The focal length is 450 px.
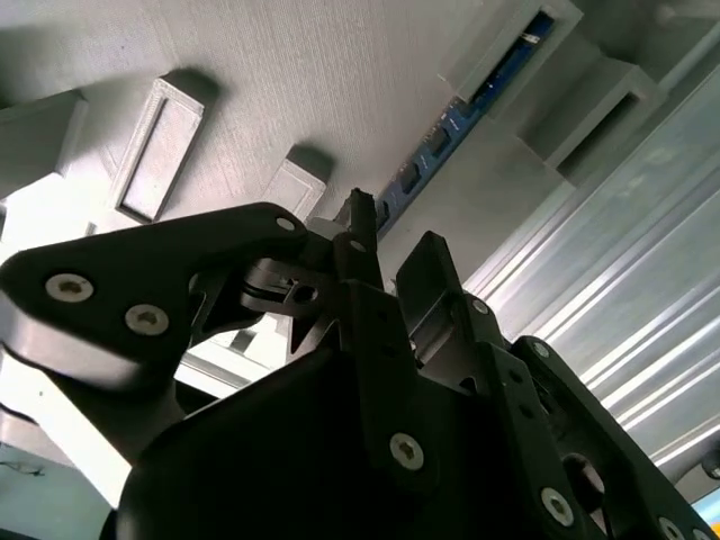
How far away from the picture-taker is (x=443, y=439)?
0.258 feet

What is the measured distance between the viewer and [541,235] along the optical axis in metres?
0.18

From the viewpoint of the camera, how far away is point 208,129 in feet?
0.52

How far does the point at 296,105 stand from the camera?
15.3 cm

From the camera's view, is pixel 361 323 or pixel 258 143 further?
pixel 258 143

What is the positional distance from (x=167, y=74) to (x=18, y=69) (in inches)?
2.12

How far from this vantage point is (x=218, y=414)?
0.219 ft

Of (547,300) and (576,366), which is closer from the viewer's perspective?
(547,300)

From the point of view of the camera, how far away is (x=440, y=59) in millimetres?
145

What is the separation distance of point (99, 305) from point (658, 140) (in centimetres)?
18.3

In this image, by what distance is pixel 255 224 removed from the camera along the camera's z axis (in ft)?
0.36

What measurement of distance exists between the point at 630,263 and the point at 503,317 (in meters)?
0.06

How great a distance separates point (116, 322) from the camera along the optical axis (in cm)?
6.9

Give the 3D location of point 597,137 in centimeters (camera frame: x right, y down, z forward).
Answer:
(7.3, -3.9, 13.4)

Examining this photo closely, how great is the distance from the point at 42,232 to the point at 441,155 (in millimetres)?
174

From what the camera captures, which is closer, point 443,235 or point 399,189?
point 399,189

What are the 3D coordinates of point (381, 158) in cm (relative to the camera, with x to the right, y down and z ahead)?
(0.9, -4.0, 16.3)

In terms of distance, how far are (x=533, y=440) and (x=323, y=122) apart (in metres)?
0.12

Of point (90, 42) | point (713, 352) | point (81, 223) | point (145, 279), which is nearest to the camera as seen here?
point (145, 279)

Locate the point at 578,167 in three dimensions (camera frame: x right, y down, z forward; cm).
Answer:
(6.8, -3.1, 13.8)

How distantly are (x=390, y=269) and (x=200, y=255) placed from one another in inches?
4.28

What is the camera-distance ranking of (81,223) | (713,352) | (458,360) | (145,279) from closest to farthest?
(145,279)
(458,360)
(81,223)
(713,352)

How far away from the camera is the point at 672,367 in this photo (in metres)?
0.22
